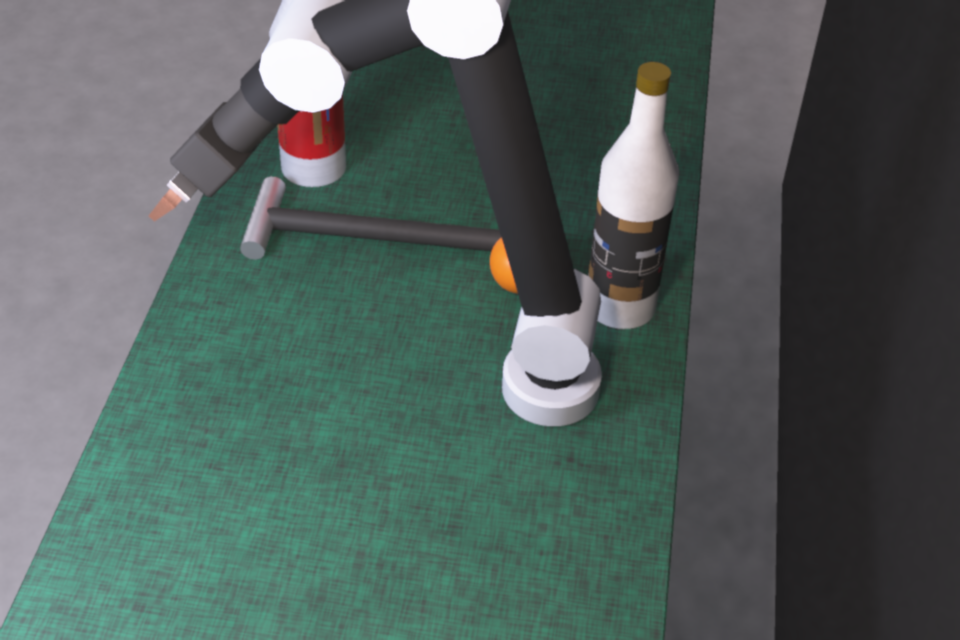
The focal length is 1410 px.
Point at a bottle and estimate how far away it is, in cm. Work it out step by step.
Location: (635, 208)
Opposite edges: (599, 189), (673, 201)
Size in pixels = √((673 - 599)² + (201 - 189)²) = 75 px
Actual size ≈ 7.3 cm
Depth = focal length × actual size / size in pixels = 1410 × 7.3 / 75 = 137.2 cm
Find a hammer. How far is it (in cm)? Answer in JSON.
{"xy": [351, 226], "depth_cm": 155.1}
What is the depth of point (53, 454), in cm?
228.4
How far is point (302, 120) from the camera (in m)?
1.561
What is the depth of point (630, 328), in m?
1.483
